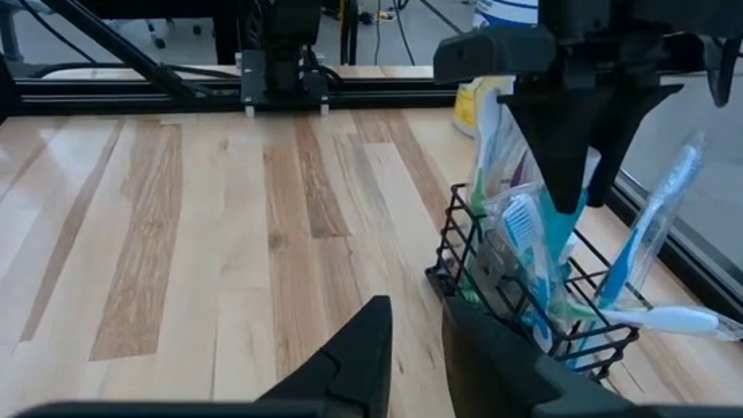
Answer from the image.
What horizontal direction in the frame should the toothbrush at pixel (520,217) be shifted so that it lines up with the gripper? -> left
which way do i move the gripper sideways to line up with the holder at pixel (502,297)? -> right
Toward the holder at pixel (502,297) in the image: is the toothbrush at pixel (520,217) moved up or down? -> down
